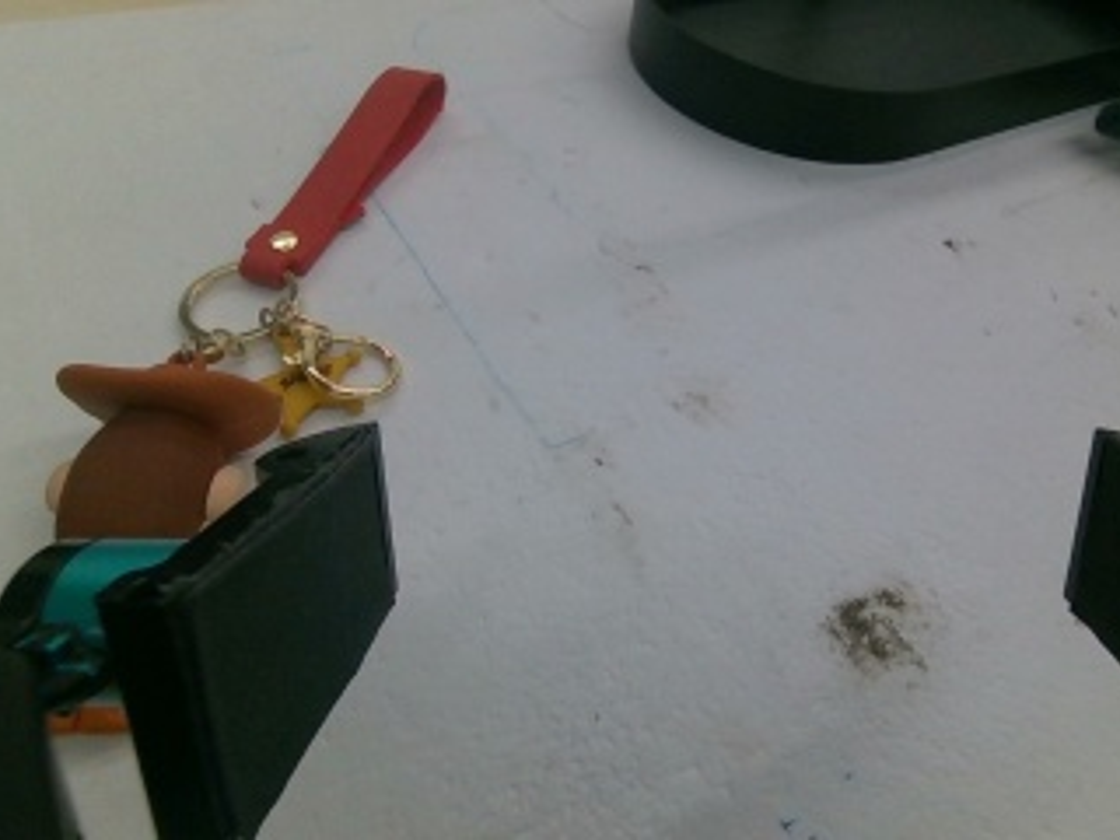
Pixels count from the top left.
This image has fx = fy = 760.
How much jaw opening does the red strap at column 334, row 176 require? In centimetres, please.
1.9
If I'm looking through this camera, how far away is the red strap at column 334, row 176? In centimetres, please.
23.5
